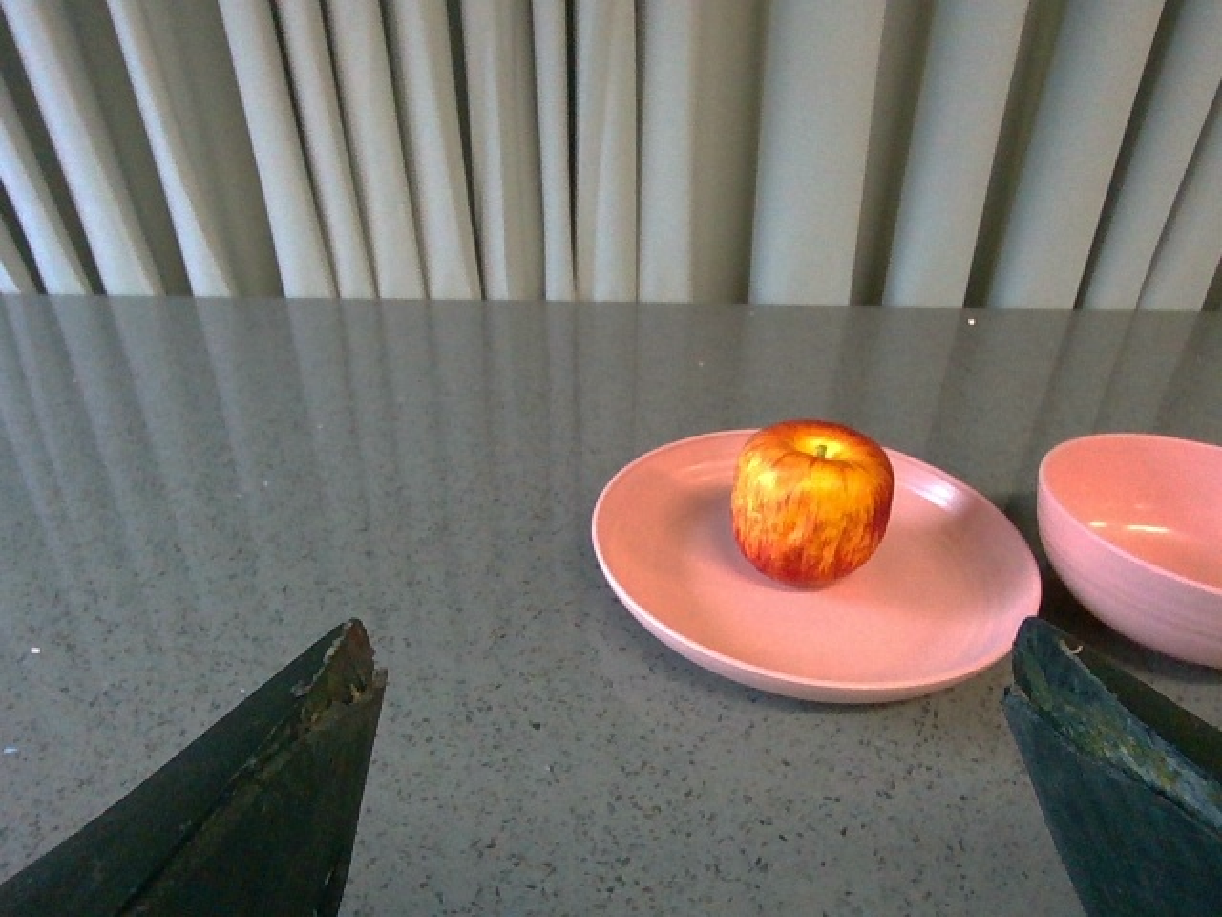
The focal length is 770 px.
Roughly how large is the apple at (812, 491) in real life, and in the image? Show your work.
Physical size ≈ 7.5 cm
Edge pixels: (797, 586), (824, 420)
Apparent size = √((824 − 797)² + (586 − 420)²) = 168 px
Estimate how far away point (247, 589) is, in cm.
34.5
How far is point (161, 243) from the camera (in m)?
0.719
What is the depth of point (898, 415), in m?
0.517
